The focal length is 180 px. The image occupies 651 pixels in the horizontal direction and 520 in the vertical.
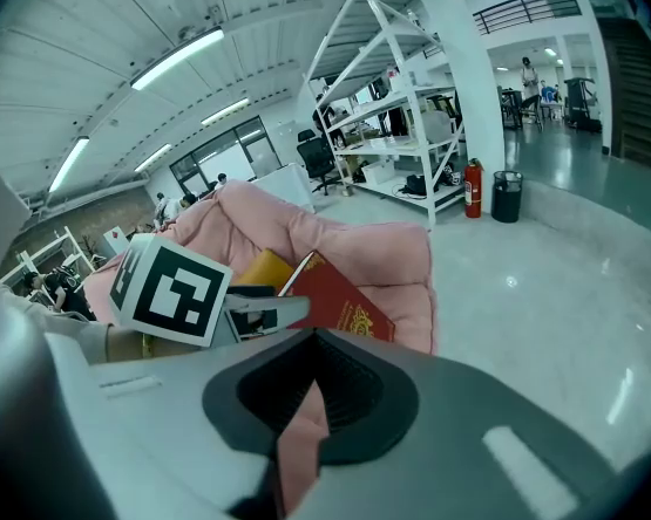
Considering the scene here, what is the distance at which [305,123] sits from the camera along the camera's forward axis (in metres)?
4.098

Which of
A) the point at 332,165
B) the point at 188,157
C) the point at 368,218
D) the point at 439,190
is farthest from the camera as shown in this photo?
the point at 188,157

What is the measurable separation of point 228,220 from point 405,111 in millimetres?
2097

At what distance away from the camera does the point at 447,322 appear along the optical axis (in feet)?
2.424

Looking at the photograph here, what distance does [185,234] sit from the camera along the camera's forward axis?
17.40 inches

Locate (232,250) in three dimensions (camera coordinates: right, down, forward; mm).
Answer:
(-307, -29, 546)

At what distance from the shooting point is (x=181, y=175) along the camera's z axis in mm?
3870

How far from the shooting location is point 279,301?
182mm

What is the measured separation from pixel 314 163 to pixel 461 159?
7.736 feet

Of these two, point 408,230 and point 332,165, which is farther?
point 332,165

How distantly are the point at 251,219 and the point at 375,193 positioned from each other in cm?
195.4

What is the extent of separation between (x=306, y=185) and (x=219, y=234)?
6.071ft

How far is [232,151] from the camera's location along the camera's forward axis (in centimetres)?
394.7

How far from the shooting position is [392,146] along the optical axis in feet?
4.286

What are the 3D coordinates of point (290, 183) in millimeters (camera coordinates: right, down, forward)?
(-445, -966, 2078)

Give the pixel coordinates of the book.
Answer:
(343, 305)

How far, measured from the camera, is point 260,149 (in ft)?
13.574

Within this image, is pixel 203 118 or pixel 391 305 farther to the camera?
pixel 203 118
